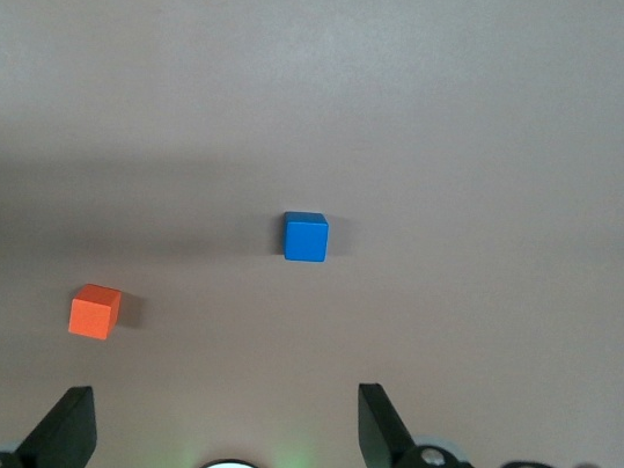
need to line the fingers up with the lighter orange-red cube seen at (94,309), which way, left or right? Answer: left
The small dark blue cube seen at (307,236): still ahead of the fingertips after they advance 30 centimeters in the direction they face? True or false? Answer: True.
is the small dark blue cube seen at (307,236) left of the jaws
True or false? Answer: False.
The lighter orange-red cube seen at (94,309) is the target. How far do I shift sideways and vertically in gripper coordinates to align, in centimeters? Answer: left: 19.1 / down: 8.9
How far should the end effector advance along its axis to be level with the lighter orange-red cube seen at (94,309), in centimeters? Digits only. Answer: 39.7
